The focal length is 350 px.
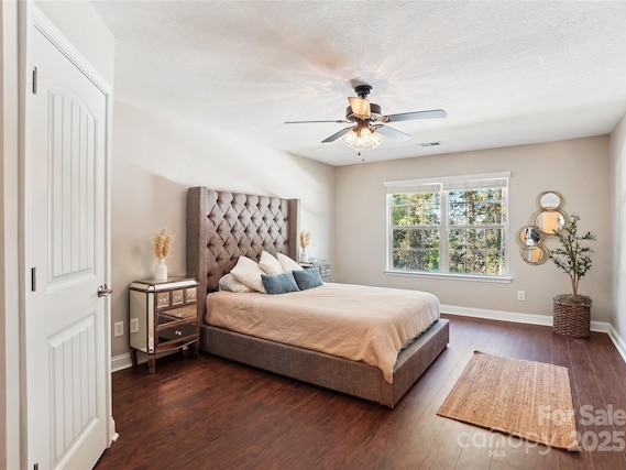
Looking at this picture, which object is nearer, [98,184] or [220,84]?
[98,184]

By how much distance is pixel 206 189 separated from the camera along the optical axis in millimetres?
3839

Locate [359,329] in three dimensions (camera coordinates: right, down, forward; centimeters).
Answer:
(36, 74, 279)

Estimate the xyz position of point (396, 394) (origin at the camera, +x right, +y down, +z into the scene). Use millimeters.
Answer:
(611, 1173, 2634)

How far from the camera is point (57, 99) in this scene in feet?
5.05

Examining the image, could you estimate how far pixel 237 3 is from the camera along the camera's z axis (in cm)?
191

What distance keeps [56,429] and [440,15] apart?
9.36 ft

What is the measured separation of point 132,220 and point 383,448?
2.87 metres

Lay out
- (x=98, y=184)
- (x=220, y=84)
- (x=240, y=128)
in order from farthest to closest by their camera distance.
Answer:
1. (x=240, y=128)
2. (x=220, y=84)
3. (x=98, y=184)

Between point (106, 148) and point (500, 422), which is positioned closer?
point (106, 148)

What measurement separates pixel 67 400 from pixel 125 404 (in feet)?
3.56

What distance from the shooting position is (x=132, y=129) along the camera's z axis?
11.1 ft

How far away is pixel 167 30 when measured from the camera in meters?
2.15

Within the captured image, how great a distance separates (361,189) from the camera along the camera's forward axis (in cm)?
646

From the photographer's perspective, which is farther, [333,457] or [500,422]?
[500,422]

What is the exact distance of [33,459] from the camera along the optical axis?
1.36 meters

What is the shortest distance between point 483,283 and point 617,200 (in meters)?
1.89

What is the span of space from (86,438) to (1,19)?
6.21ft

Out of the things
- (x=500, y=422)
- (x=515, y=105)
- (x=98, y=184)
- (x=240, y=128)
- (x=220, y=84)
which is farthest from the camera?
(x=240, y=128)

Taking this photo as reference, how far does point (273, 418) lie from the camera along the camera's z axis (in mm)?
2434

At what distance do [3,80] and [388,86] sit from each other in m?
2.60

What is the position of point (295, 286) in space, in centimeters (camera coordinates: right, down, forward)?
(-21, 60, 408)

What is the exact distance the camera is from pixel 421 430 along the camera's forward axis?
2.32 m
